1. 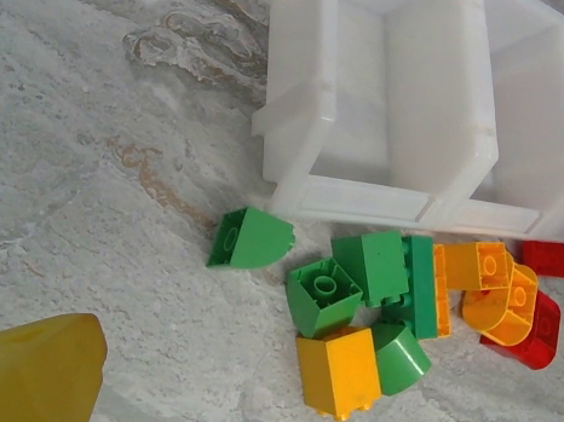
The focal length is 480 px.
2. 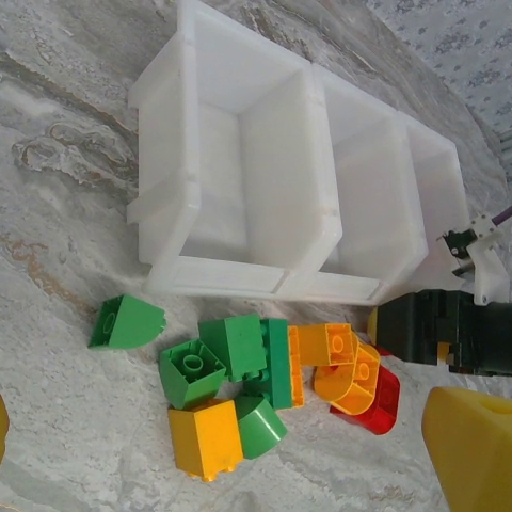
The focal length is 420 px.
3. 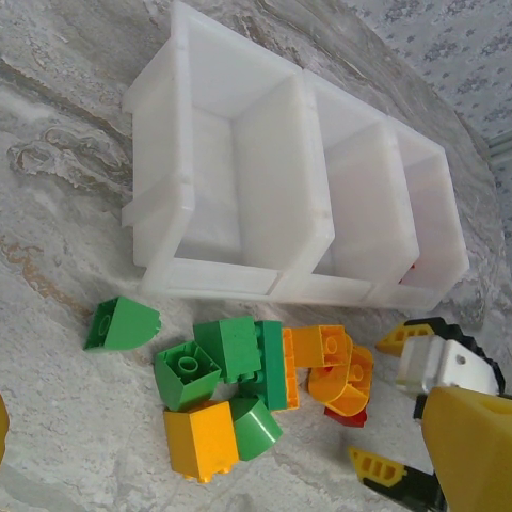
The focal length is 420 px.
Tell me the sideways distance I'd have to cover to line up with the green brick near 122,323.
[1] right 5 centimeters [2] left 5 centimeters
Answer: [2]
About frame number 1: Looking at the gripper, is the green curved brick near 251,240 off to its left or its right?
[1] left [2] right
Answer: [1]
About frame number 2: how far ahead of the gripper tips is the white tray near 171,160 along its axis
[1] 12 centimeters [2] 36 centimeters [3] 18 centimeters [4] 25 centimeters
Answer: [3]
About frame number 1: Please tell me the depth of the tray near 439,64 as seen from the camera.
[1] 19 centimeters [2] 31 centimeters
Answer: [2]
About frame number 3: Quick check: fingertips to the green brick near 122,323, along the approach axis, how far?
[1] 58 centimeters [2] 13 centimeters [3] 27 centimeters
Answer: [2]
